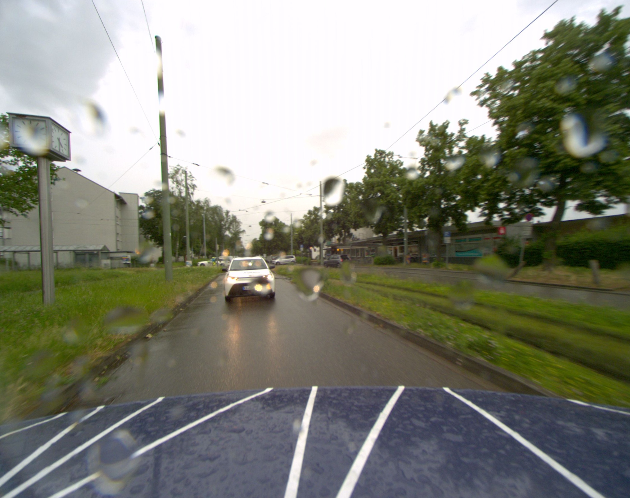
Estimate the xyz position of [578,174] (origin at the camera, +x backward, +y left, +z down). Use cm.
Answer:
(-1175, -1200, -338)

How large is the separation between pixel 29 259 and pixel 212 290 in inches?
1389

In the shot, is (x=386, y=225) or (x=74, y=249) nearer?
(x=386, y=225)

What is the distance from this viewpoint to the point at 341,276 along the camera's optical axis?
52.3 feet

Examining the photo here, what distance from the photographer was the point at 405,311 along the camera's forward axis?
6326 mm

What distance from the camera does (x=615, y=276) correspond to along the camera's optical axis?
1172 cm

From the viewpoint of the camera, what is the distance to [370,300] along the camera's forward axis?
26.2 ft

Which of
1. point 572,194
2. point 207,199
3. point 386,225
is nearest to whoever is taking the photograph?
point 572,194

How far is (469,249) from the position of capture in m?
25.2

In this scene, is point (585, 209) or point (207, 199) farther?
point (207, 199)

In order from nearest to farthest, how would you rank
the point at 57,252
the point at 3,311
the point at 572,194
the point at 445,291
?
1. the point at 3,311
2. the point at 445,291
3. the point at 572,194
4. the point at 57,252

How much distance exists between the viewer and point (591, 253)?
15222mm

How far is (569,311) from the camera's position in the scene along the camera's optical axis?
5712mm

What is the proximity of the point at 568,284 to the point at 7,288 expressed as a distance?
2603 centimetres

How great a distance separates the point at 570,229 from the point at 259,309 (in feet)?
85.1

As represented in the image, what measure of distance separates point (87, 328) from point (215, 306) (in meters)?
3.71

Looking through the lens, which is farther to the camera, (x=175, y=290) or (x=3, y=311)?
(x=175, y=290)

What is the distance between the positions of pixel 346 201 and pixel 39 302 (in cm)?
3584

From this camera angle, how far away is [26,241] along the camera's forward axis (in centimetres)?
3491

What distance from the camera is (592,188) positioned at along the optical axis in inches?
443

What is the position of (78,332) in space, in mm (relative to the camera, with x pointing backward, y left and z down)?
(-4427, 4114, 1460)

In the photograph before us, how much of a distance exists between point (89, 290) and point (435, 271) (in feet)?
66.5

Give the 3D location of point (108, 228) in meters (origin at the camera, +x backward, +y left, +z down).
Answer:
(-39.22, 31.39, -3.06)
